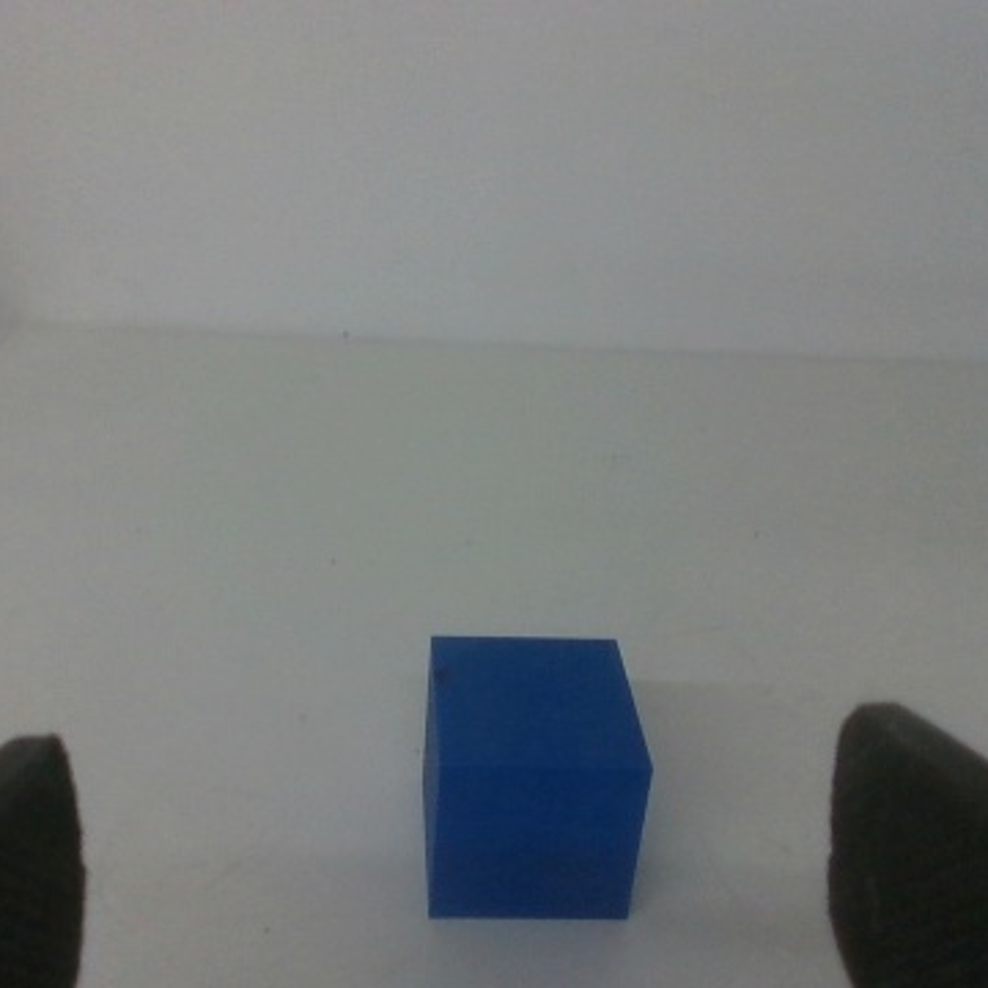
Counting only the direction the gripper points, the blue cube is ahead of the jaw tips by 0.144 meters.
